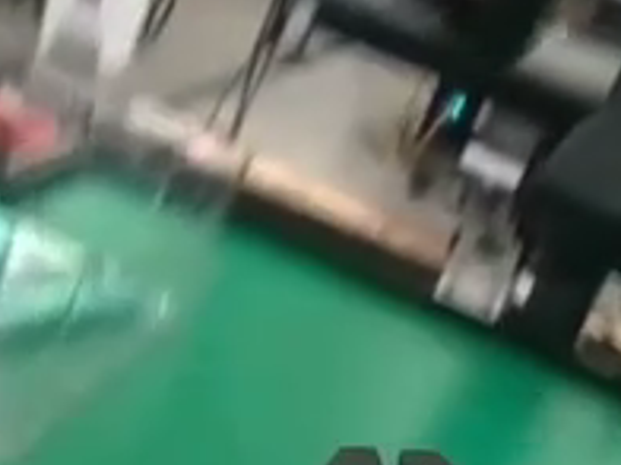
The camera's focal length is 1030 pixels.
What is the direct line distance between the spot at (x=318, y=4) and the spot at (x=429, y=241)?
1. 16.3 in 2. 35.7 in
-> 1
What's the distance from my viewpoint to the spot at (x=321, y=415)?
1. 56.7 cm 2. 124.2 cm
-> 1
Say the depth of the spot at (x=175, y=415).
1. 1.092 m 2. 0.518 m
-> 2
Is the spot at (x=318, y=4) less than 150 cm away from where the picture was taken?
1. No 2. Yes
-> 2
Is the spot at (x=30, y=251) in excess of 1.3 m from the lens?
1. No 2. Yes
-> 1
